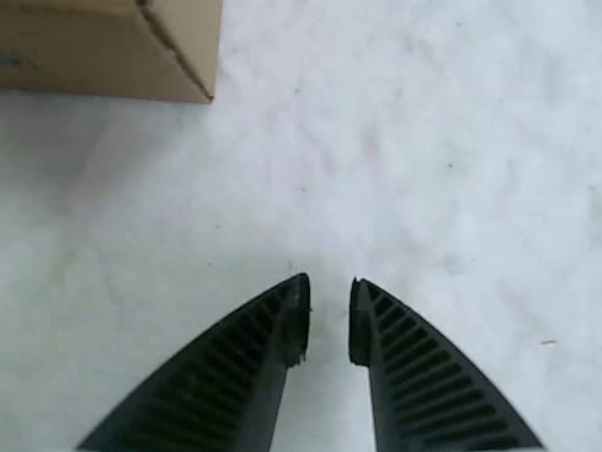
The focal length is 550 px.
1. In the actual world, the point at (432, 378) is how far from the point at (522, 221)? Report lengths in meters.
0.094
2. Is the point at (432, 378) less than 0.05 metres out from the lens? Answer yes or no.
no
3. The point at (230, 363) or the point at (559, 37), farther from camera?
point at (559, 37)
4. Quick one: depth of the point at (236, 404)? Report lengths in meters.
0.098
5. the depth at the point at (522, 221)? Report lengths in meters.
0.176
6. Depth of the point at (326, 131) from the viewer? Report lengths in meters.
0.180
